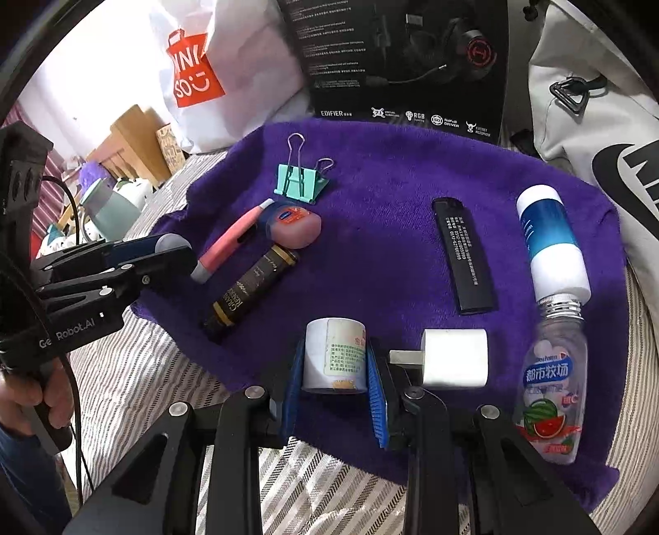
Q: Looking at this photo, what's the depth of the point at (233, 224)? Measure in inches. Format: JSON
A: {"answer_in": 8.0}
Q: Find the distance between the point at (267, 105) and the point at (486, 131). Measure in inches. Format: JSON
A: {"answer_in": 9.3}
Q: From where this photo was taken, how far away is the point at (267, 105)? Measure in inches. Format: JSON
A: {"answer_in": 9.2}
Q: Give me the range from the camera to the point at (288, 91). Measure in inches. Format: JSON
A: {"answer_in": 9.0}
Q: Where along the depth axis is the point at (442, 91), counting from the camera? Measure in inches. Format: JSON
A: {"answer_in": 6.6}
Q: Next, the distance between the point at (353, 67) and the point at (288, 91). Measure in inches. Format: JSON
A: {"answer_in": 3.4}
